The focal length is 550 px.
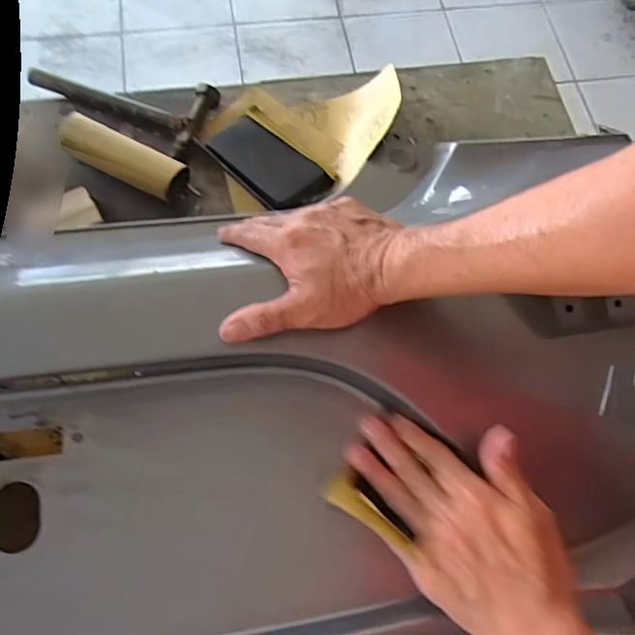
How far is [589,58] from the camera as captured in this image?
151.2 cm

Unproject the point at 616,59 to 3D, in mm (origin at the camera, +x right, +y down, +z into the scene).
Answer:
(825, -713, 1523)

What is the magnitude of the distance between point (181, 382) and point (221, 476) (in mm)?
82

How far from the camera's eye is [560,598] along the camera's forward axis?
1.167 feet

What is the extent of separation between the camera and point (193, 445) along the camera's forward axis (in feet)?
1.461

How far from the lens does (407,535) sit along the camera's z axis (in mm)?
397

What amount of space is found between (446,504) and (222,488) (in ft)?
0.576

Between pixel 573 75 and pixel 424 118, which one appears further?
pixel 573 75

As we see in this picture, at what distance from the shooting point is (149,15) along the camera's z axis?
4.937 ft

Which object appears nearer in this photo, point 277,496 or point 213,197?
point 277,496

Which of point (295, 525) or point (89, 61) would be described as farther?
point (89, 61)

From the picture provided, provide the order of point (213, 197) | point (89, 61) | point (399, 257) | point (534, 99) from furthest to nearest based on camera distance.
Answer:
point (89, 61) > point (534, 99) > point (213, 197) > point (399, 257)

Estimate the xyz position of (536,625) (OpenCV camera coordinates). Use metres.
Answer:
(0.138, 0.195, 0.348)

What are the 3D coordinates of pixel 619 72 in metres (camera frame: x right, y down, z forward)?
(0.827, -0.673, 1.511)

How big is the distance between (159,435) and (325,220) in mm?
217

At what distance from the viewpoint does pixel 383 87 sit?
0.627 meters

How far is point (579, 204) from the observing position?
297mm

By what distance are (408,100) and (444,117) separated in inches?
1.98

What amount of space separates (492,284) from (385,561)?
231mm

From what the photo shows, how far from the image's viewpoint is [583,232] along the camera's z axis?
292 mm

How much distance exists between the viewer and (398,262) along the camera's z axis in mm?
375

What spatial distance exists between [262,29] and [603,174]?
1420 millimetres

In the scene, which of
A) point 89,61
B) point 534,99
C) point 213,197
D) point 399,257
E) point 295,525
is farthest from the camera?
point 89,61
